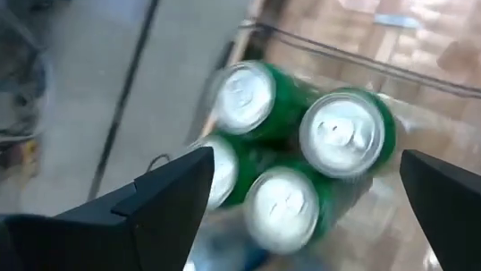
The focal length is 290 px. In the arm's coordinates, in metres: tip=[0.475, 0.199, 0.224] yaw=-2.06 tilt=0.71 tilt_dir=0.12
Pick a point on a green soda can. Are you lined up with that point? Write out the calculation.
Green soda can: pixel (265, 99)
Spot straight below the gripper: (357, 168)
Error right in the picture ≈ -0.062 m
Error up in the picture ≈ 0.050 m
Picture right, in the arm's axes = (cos(yaw), sin(yaw)) = (cos(-2.06), sin(-2.06)) = (-0.470, -0.883)
Picture up, in the arm's axes = (-sin(yaw), cos(yaw)) = (0.883, -0.470)
Move = error right × picture right + error up × picture up = -0.062 × (-0.470, -0.883) + 0.050 × (0.883, -0.470) = (0.073, 0.031) m
New position = tip + move = (0.475, 0.199) + (0.073, 0.031) = (0.548, 0.230) m
Distance to move = √(0.073² + 0.031²) = 0.079 m
Lined up (within 0.02 m)? 0.079 ≥ 0.02, so no
